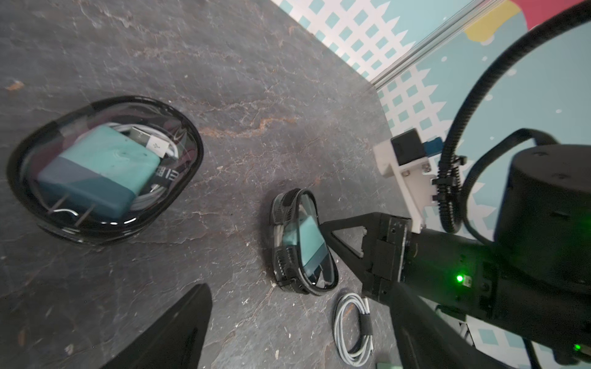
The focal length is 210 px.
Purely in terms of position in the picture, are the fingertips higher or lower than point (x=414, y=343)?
In the picture, the fingertips appear higher than point (x=414, y=343).
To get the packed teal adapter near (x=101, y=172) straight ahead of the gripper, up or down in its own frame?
It's up in the gripper's frame.
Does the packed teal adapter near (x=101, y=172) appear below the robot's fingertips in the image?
No.
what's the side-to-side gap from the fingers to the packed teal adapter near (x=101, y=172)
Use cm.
Looks like 11.9 centimeters to the left.
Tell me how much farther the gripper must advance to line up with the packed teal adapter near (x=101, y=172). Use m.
About 0.051 meters.
